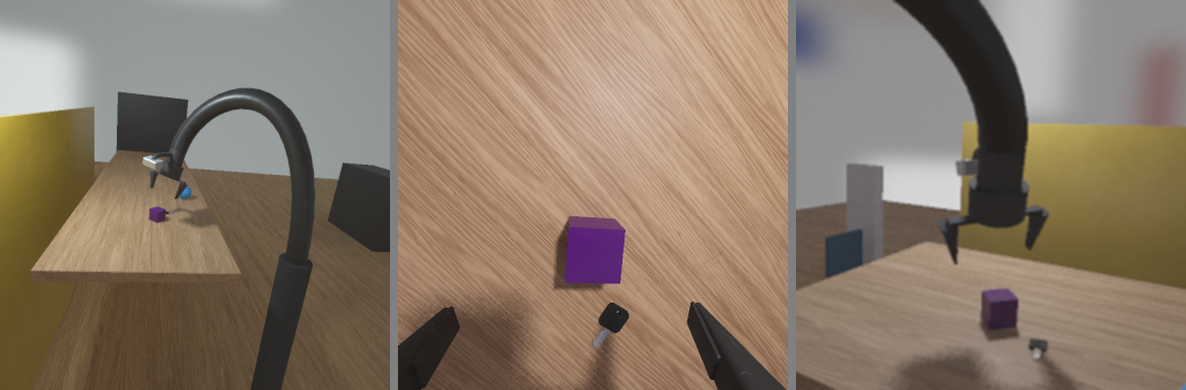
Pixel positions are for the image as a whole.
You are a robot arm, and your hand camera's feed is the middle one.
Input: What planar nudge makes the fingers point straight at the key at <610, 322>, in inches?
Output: Right 0.9 inches; down 3.9 inches.
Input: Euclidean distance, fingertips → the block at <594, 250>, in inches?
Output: 2.5 inches.
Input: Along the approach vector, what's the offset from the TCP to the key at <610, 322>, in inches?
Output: 2.9 inches.
